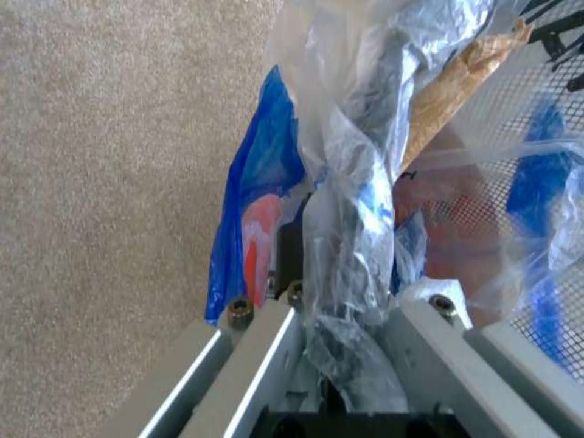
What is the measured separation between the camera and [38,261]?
0.278 m

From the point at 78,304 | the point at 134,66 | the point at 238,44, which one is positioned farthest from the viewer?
the point at 238,44

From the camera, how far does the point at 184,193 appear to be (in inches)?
13.36

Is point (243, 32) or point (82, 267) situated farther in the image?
point (243, 32)

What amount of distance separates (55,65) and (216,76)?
16.5cm

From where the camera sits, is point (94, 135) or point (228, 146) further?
point (228, 146)

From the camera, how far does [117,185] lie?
31.2 centimetres

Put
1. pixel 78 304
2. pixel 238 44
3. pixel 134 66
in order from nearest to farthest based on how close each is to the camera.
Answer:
pixel 78 304 → pixel 134 66 → pixel 238 44

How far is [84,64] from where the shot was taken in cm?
31.2

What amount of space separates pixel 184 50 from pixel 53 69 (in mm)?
132

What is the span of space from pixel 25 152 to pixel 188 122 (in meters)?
0.155

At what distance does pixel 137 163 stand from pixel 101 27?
4.67 inches

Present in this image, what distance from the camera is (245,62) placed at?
39.0 cm

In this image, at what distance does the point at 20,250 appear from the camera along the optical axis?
274mm

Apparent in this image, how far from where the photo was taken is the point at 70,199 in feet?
0.964

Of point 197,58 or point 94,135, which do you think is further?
point 197,58

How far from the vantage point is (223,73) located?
37.6cm

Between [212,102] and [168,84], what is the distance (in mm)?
51

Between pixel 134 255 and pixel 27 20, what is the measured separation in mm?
204

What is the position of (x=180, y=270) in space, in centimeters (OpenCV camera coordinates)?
(-12.1, 4.3, 32.7)

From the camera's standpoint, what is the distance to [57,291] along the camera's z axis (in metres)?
0.281

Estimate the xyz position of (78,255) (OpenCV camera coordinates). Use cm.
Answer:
(-21.0, 2.7, 29.1)

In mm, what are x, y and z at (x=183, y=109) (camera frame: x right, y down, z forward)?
(-127, -96, 350)
